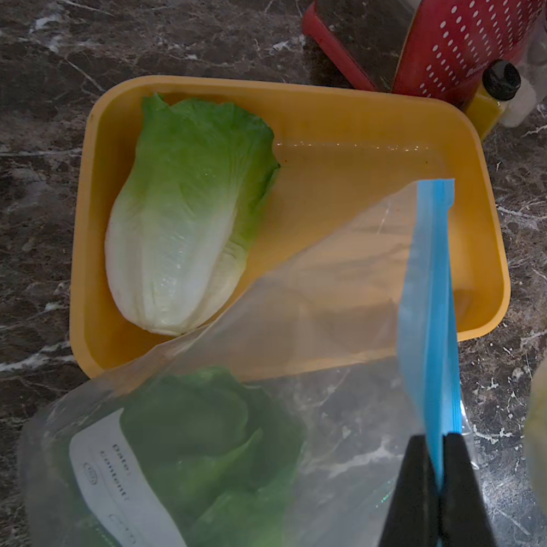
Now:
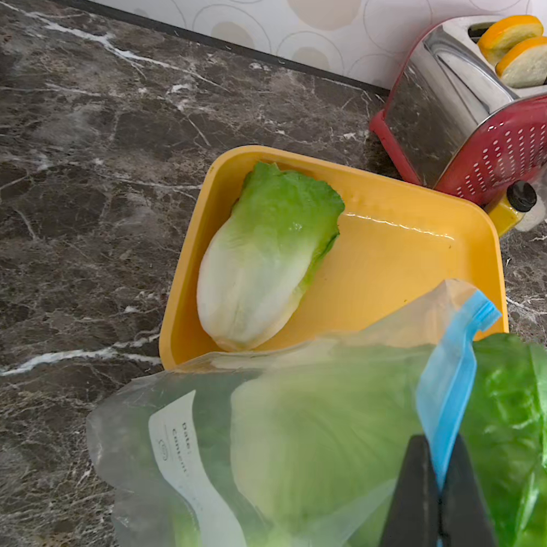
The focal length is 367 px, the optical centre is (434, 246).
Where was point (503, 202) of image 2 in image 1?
[479, 92]
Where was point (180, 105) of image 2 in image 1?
[52, 45]
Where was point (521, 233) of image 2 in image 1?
[510, 129]
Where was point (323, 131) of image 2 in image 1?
[246, 46]
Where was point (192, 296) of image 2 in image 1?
[104, 283]
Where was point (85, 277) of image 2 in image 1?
out of view
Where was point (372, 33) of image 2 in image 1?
out of view
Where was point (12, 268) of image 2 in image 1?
out of view
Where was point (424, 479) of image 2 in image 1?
on the gripper
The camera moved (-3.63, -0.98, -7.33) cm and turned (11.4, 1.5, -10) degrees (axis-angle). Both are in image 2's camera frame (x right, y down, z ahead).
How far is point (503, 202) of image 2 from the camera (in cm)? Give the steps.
Match in image 1: (479, 92)
Lens distortion: small, but non-square pixels can throw off triangulation
Estimated depth ≈ 51.7 cm
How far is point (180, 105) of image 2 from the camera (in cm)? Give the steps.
Match in image 1: (52, 45)
Lens distortion: small, but non-square pixels can throw off triangulation
Estimated depth ≈ 46.1 cm
